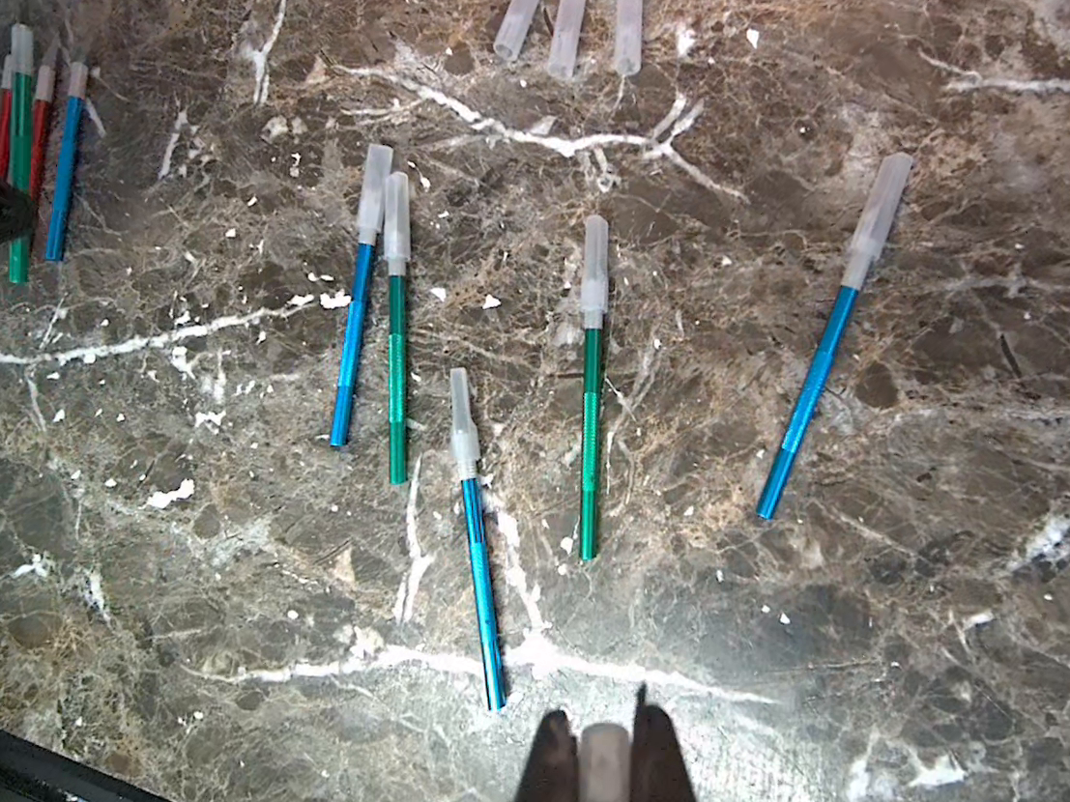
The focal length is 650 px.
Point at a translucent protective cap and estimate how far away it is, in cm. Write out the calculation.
Location: (374, 152)
Opposite edges: (364, 243), (381, 145)
Size in pixels = √((381 - 364)² + (243 - 145)²) = 99 px
Physical size ≈ 4.7 cm
Distance = focal length × physical size / size in pixels = 650 × 4.7 / 99 = 30.9 cm
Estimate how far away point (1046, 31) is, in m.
0.262
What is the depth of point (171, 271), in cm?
36.6
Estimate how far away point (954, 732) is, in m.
0.243
